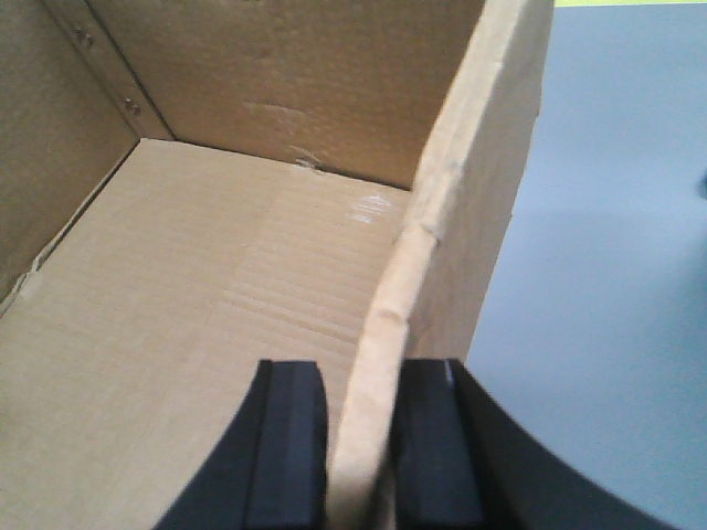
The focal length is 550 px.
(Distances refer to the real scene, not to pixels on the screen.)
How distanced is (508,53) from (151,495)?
259mm

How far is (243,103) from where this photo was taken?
350 millimetres

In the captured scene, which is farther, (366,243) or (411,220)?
(366,243)

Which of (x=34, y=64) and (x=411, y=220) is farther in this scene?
(x=34, y=64)

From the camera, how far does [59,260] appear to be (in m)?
0.375

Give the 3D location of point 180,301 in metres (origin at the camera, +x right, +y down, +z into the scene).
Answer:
(-0.106, 0.033, 0.337)

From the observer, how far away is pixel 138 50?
0.348 m

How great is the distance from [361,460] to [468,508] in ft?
0.057

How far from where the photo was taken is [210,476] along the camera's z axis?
7.8cm

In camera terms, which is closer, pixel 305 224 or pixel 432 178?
pixel 432 178

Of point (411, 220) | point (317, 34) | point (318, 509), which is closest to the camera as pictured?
point (318, 509)

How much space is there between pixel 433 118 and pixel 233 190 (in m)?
0.156

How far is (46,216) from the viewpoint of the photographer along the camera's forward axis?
1.226 feet

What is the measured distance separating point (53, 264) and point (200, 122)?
13.8 cm

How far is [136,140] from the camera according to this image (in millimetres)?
424

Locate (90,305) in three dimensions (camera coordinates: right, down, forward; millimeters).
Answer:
(-166, 36, 348)

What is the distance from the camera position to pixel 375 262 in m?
0.328

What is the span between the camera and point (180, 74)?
0.351 metres

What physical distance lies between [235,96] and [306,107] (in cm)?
5.1

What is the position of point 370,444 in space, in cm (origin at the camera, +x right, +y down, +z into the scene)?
(0.3, 3.1, 8.8)

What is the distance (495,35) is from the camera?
0.122m

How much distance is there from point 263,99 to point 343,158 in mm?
61

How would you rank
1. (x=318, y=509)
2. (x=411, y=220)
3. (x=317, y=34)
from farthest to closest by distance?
1. (x=317, y=34)
2. (x=411, y=220)
3. (x=318, y=509)
